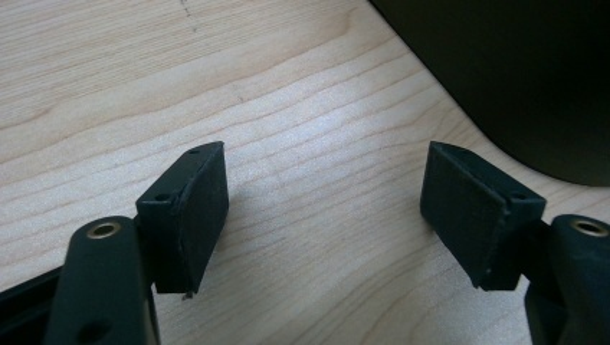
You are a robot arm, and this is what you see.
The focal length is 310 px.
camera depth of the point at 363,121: 0.118 metres.
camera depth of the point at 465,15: 0.103 metres.
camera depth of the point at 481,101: 0.111 metres.
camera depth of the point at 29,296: 0.058 metres.
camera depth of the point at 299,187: 0.106 metres.
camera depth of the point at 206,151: 0.084 metres.
